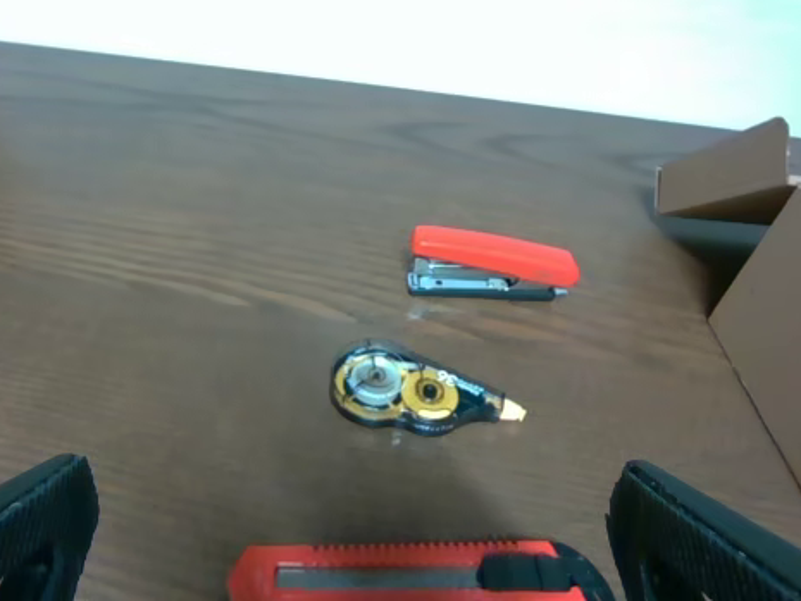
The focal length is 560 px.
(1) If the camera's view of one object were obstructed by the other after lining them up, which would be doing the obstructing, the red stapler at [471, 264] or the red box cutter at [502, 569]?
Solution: the red box cutter
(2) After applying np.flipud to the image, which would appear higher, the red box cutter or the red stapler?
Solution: the red box cutter
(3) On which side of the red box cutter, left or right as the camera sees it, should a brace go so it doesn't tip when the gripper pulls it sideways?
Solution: left
